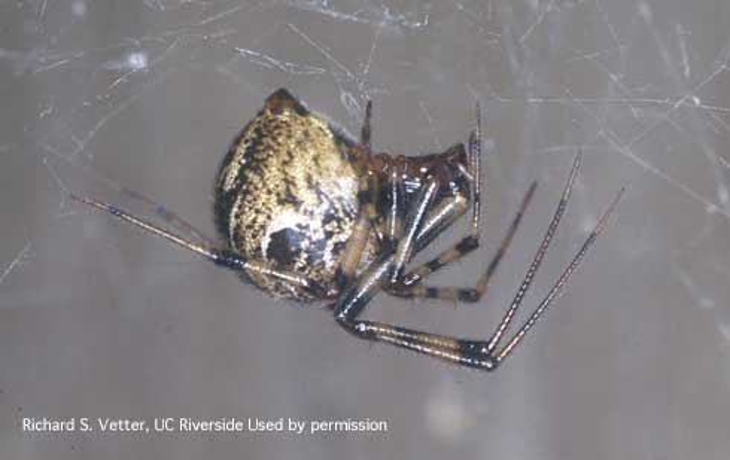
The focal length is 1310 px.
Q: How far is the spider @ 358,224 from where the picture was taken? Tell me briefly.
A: The depth of the spider @ 358,224 is 32 mm.
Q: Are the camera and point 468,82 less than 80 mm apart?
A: Yep.
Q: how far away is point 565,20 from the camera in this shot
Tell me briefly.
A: Measured from the camera, point 565,20 is 41 mm away.
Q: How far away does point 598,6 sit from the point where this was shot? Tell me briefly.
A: The camera depth at point 598,6 is 41 mm.
